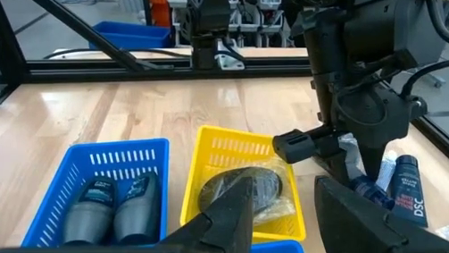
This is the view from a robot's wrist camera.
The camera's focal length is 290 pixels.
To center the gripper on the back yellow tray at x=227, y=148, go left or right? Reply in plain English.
Horizontally, the back yellow tray at x=227, y=148 is offset from the gripper to the left.
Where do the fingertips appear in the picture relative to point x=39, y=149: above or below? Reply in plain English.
The fingertips appear below point x=39, y=149 in the picture.
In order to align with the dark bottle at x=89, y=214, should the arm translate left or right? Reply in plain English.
Compared with the jaws, the dark bottle at x=89, y=214 is off to the left.
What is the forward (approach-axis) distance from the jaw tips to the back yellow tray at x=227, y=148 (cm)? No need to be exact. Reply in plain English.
The back yellow tray at x=227, y=148 lies ahead of the gripper tips, along the gripper axis, by 25 cm.
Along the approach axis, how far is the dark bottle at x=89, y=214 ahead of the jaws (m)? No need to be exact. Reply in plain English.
The axial distance from the jaws to the dark bottle at x=89, y=214 is 0.14 m.
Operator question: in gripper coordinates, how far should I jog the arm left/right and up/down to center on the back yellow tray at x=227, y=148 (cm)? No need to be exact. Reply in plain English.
To center the back yellow tray at x=227, y=148 on the tool axis, the gripper moves 5 cm to the left and 9 cm down.
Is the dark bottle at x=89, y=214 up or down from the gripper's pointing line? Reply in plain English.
In the gripper's frame, the vertical direction toward the dark bottle at x=89, y=214 is down.
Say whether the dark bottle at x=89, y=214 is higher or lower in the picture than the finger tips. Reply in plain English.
The dark bottle at x=89, y=214 is lower in the picture.
